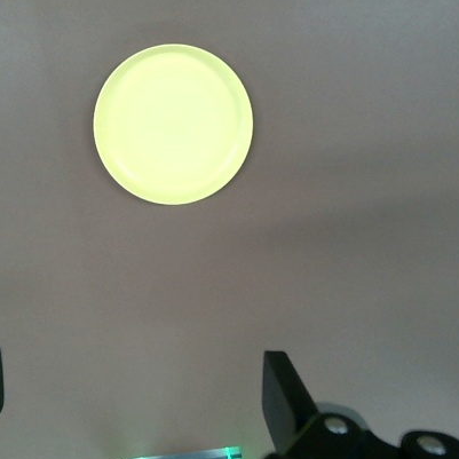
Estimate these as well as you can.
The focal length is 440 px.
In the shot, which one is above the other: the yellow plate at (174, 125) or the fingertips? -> the yellow plate at (174, 125)
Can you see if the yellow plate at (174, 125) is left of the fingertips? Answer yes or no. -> no
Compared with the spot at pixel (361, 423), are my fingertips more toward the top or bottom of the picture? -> top
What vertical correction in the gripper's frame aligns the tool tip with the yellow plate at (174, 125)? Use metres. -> 0.106m up
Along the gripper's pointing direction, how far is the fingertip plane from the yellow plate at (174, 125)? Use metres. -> approx. 0.376m
